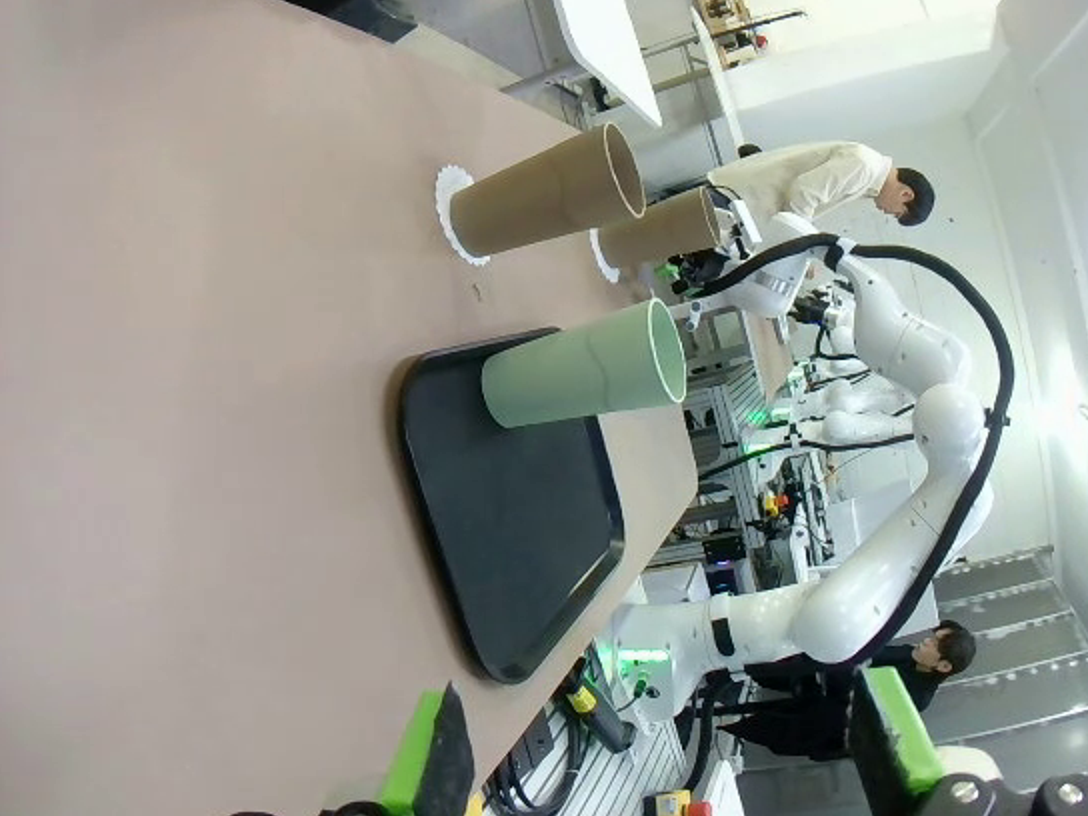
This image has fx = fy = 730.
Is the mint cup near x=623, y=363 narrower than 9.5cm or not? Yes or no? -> yes
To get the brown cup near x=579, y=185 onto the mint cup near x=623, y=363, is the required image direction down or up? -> down
